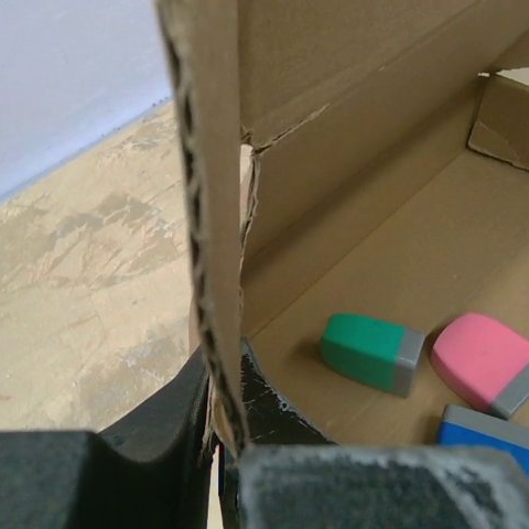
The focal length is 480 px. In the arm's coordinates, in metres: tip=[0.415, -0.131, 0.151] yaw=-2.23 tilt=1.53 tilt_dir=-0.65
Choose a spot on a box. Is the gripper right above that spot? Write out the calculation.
Box: pixel (450, 195)
Going straight down, the gripper lands at: (284, 470)
Offset right in the picture: about 0.127 m
Offset up in the picture: about 0.174 m
Picture right, in the arm's axes = (cos(yaw), sin(yaw)) = (cos(-2.23), sin(-2.23)) = (-0.612, -0.790)
Picture up, in the arm's axes = (-sin(yaw), cos(yaw)) = (0.790, -0.612)
Move = offset right * picture right + offset up * picture up = 0.127 * (-0.612, -0.790) + 0.174 * (0.790, -0.612) = (0.060, -0.207) m
Goal = tip + move = (0.415, -0.131) + (0.060, -0.207) = (0.475, -0.338) m
Length of the move = sqrt(0.060^2 + (-0.207)^2) = 0.216 m
Lined up (within 0.02 m)? 0.216 >= 0.02, so no
